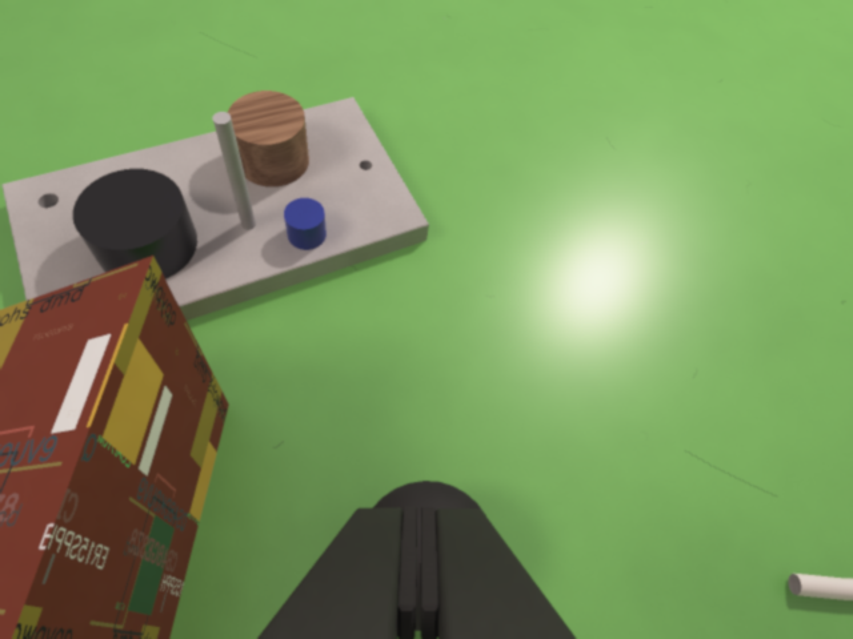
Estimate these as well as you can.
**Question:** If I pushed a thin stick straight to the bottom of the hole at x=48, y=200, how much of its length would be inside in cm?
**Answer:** Approximately 0.6 cm.

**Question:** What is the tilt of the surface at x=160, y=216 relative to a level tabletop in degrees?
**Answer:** Approximately 0°.

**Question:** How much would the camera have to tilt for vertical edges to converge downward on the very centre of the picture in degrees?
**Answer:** Approximately 30°.

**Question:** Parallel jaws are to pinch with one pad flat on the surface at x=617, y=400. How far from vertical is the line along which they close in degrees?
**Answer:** Approximately 0°.

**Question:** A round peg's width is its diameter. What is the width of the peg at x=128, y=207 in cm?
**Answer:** Approximately 3.7 cm.

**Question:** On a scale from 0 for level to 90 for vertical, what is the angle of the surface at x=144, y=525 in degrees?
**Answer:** Approximately 90°.

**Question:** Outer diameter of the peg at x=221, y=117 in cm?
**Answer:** Approximately 0.6 cm.

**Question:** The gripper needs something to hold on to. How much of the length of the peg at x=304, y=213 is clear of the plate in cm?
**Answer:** Approximately 1.3 cm.

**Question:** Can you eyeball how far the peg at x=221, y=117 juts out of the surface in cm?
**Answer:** Approximately 5.5 cm.

